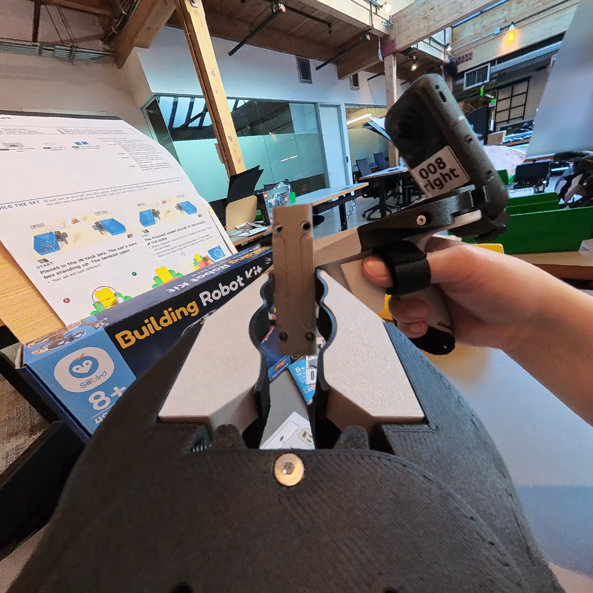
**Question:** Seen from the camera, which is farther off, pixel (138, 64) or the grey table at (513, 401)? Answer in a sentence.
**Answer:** Out of pixel (138, 64) and the grey table at (513, 401), the one further from the camera is pixel (138, 64).

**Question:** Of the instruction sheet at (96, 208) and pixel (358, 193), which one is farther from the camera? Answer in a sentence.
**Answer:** Ranking pixel (358, 193) and the instruction sheet at (96, 208) by depth, the farther comes out as pixel (358, 193).

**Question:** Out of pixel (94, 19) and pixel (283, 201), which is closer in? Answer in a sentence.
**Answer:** Between pixel (94, 19) and pixel (283, 201), the lens is nearest to pixel (283, 201).

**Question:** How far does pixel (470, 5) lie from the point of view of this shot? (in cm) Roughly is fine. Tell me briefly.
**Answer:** The z-distance from the camera to pixel (470, 5) is 420 cm.

